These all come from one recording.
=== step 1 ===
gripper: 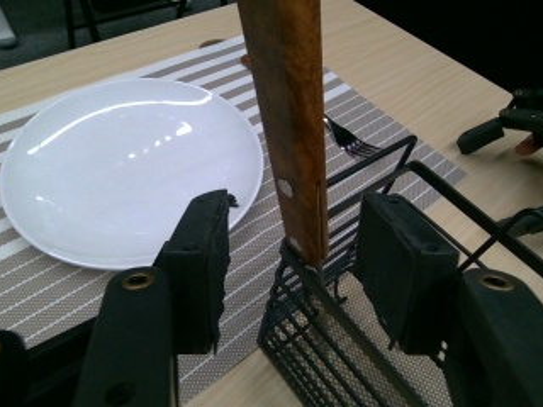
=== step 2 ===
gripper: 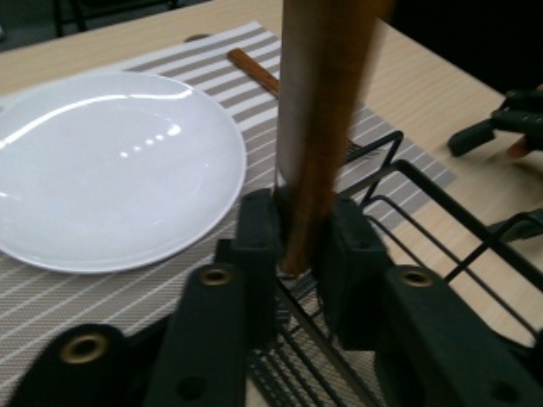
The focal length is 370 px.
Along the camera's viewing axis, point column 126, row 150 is 0.293 m out.
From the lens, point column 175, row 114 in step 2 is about 0.321 m away.
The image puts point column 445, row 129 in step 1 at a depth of 0.383 m.
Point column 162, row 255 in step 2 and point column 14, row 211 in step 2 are 0.111 m apart.
